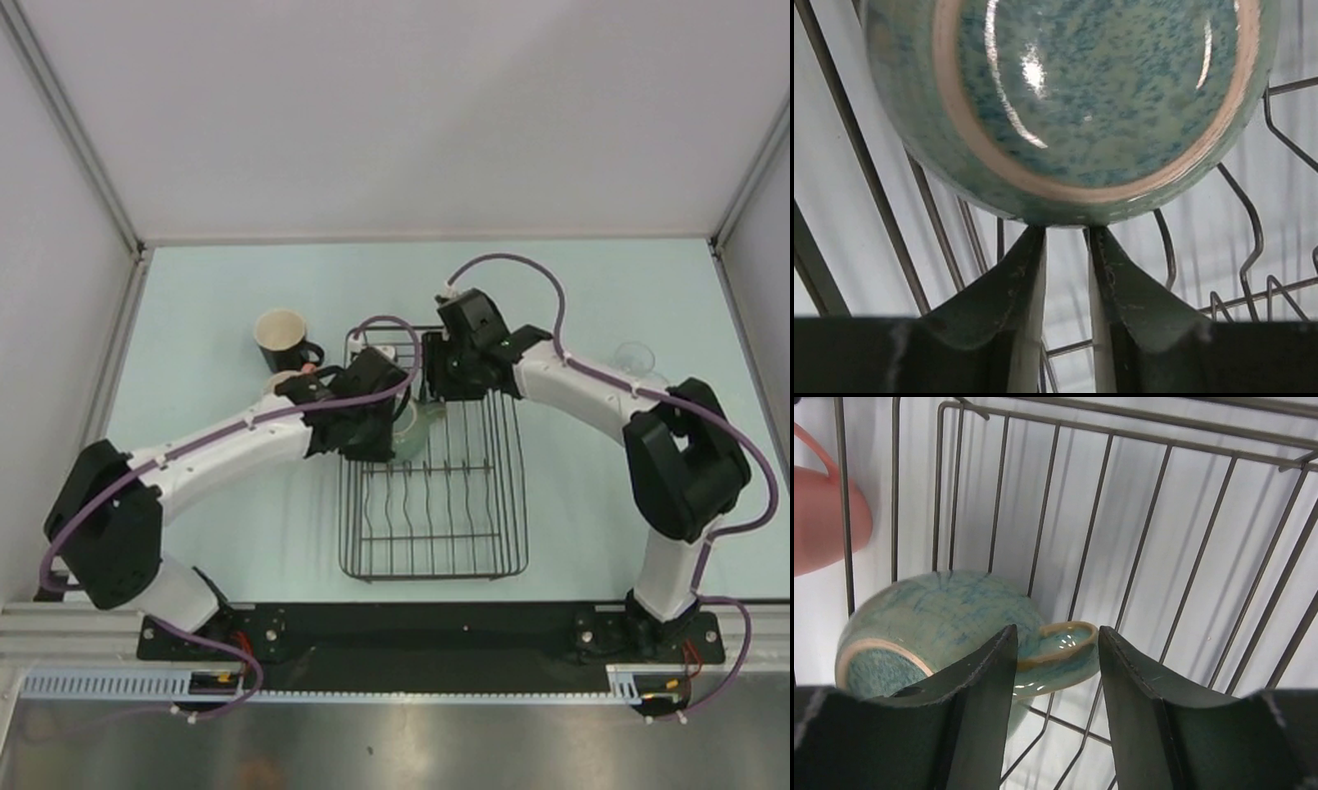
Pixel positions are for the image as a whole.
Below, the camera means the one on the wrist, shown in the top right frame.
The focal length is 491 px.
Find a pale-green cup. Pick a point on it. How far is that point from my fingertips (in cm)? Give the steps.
Where the fingertips would meet: pixel (1065, 233), depth ≈ 14.9 cm
Pale-green cup: pixel (1068, 31), depth ≈ 10.1 cm
Forward = object depth - fingertip depth = 10.1 - 14.9 = -4.8 cm
Right of the fingertips ≈ 0.1 cm
Down from the fingertips ≈ -4.7 cm
Straight-line distance = sqrt(forward^2 + right^2 + down^2) = sqrt((-4.8)^2 + 0.1^2 + (-4.7)^2) = 6.7 cm
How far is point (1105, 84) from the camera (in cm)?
10.7
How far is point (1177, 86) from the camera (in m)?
0.110
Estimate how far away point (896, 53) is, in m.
0.103
